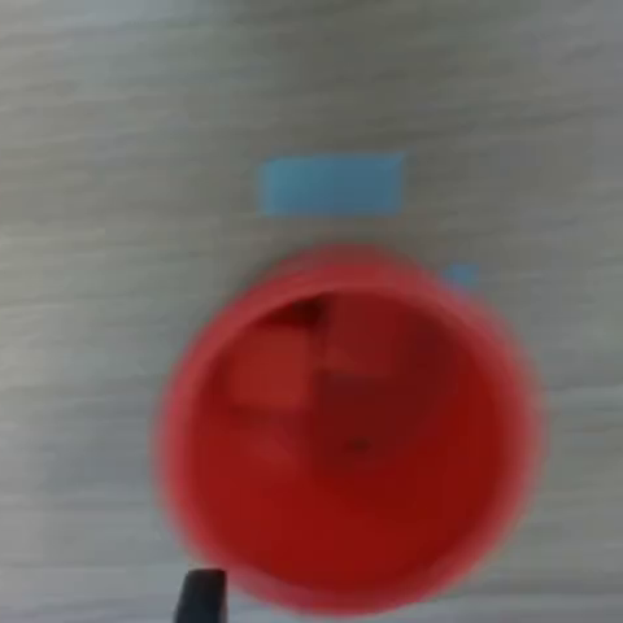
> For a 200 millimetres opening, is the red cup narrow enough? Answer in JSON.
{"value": true}
